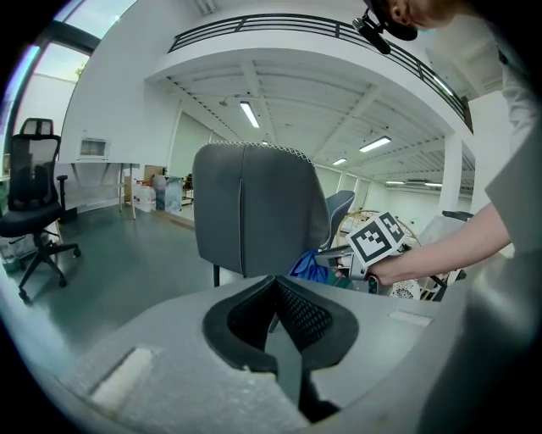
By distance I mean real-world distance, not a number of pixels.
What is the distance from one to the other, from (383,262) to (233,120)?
4893 mm

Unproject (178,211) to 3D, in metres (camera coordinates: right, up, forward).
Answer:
(-2.242, 0.079, 2.639)

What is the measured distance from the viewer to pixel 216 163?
0.883 ft

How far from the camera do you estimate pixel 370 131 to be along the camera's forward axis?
2.31 meters

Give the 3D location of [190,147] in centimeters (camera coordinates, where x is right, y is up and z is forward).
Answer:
(-240.1, 194.0, 309.7)

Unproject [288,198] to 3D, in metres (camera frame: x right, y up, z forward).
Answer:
(0.031, 0.033, 0.259)

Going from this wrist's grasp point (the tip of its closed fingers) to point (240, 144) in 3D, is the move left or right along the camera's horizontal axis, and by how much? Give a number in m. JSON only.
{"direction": "left", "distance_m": 0.076}

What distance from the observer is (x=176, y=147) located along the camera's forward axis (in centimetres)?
263.3

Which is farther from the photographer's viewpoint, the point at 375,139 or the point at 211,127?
the point at 211,127

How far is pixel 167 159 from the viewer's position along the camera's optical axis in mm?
2431

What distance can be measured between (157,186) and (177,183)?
449 millimetres

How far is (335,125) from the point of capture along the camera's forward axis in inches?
104.12

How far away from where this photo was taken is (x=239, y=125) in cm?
396.1

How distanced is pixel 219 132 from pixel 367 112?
447.5cm

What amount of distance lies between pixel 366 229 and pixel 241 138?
5.94 metres

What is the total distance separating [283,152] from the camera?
0.23 metres

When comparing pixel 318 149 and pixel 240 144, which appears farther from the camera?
pixel 318 149

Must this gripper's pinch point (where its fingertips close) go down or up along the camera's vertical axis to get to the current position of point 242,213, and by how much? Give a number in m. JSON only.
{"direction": "up", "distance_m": 0.057}

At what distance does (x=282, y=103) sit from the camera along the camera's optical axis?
90.80 inches

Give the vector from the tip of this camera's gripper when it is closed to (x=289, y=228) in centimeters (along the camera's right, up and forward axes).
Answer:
(2.8, 2.3, 17.7)

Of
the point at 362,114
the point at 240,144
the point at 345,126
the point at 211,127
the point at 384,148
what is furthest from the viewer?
the point at 211,127

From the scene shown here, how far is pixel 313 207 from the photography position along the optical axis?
0.27m

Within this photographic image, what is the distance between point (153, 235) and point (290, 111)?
3.54 m

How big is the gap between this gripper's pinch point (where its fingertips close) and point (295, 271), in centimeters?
21.6

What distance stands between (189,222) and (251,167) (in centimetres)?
218.1

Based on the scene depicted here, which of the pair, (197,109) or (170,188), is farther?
(197,109)

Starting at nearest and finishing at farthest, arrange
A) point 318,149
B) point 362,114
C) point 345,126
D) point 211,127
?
point 362,114, point 345,126, point 211,127, point 318,149
